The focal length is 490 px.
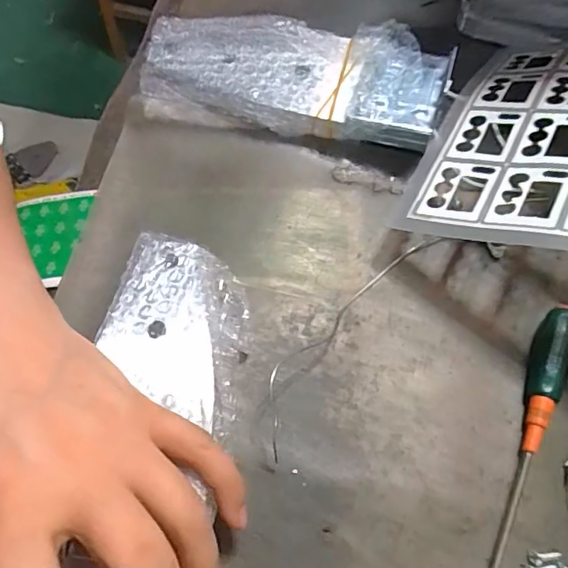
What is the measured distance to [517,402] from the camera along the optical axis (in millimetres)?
244

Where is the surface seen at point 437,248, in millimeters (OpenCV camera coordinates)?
(84, -19, 280)

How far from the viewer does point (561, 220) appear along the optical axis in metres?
0.221

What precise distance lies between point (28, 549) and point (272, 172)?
0.216 meters

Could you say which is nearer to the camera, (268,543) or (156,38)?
(268,543)

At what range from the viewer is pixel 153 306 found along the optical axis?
0.233 m

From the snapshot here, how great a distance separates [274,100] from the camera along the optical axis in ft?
0.938

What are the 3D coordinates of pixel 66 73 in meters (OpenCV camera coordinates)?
(-0.612, -0.585, 1.370)

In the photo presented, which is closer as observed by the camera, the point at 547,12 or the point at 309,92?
the point at 309,92

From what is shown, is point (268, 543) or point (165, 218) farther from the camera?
point (165, 218)

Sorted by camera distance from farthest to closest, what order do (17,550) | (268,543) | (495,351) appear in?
(495,351)
(268,543)
(17,550)

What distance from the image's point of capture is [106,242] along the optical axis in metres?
0.264

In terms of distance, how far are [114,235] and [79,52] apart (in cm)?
136.7

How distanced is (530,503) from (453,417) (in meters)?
0.048

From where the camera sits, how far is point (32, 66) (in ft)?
4.606

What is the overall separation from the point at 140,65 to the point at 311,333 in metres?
0.199

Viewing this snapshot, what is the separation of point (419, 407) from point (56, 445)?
0.533 ft

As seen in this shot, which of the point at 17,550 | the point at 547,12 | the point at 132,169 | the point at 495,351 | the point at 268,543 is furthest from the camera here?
the point at 547,12

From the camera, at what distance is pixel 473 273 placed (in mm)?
274

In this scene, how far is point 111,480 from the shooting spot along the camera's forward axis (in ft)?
0.518

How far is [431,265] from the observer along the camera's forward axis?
275 mm

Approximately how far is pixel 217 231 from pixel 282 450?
0.121 meters

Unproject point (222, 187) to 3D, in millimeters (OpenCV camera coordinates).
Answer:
(-36, -54, 280)
